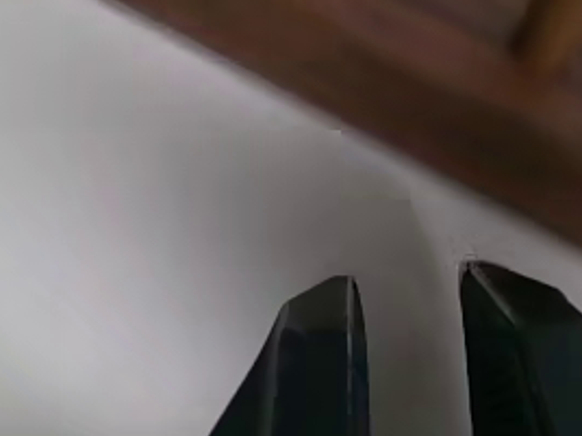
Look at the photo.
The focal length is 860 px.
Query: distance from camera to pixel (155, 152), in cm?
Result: The estimated depth of pixel (155, 152) from the camera is 11.1 cm.
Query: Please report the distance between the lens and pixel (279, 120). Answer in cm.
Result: Pixel (279, 120) lies at roughly 11.6 cm from the camera.
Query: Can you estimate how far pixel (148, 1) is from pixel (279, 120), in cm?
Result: The 3D distance between pixel (279, 120) and pixel (148, 1) comes to 2.4 cm.
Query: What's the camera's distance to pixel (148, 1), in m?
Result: From where the picture was taken, pixel (148, 1) is about 0.118 m away.
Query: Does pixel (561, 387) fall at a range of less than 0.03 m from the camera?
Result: No.
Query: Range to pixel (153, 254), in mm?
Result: The distance between the lens and pixel (153, 254) is 105 mm.
